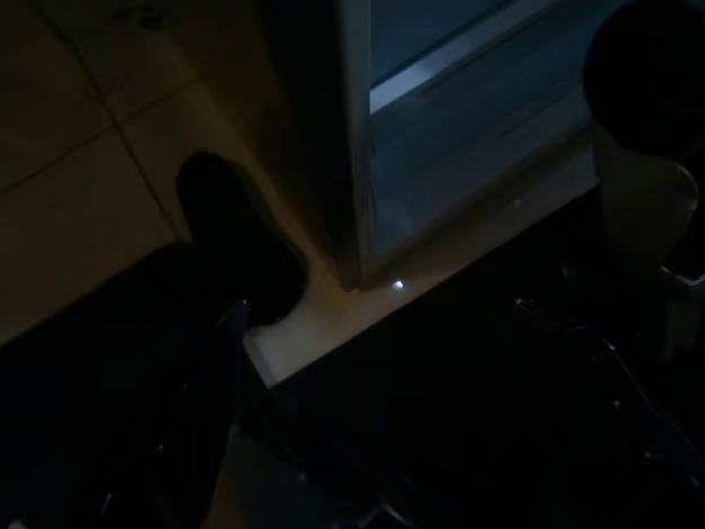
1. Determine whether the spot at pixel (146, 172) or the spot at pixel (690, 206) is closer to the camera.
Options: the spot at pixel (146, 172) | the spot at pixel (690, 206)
the spot at pixel (690, 206)
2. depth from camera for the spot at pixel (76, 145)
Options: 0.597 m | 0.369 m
0.597 m
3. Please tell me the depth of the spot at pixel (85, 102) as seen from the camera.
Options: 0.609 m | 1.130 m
0.609 m
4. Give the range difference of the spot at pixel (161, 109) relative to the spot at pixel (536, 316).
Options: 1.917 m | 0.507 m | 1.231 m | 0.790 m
0.507 m
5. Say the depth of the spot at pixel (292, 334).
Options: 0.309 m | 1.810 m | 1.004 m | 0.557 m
0.557 m
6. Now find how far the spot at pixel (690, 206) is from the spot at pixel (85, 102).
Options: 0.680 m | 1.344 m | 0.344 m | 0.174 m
0.680 m
